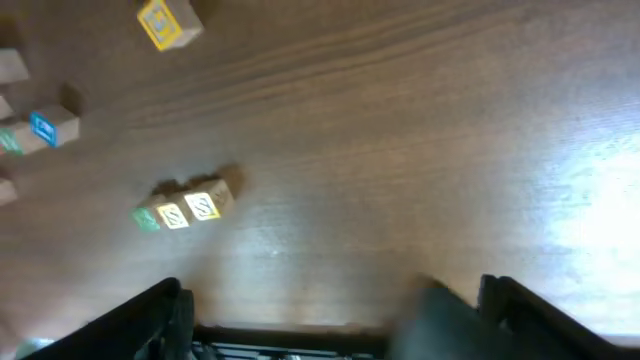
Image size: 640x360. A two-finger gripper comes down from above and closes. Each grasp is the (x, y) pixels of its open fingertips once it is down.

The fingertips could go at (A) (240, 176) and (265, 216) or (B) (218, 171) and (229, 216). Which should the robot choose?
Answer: B

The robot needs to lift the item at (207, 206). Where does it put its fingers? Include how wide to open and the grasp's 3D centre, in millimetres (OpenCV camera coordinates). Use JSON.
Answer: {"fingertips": [[191, 175], [236, 216]], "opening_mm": 67, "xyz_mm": [-114, 19, 359]}

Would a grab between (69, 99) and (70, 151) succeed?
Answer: Yes

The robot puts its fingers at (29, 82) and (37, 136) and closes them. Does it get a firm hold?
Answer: No

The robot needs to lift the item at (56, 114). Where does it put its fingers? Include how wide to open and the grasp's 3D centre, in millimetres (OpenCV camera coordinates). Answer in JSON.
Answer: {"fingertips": [[50, 89], [76, 152]], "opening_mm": 77, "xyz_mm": [-296, -66, 375]}

